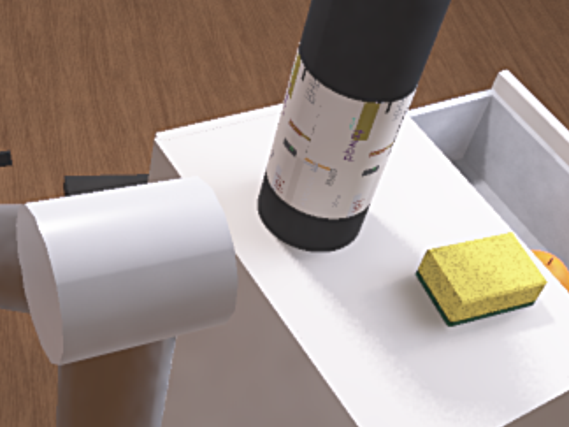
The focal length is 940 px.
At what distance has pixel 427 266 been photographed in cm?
72.8

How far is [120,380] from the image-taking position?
0.435m

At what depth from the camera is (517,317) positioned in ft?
2.425

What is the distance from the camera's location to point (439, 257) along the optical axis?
722mm

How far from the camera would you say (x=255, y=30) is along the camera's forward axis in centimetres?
271.8

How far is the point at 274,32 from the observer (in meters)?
2.733

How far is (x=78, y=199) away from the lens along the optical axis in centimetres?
40.3

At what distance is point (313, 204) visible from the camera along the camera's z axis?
0.705m
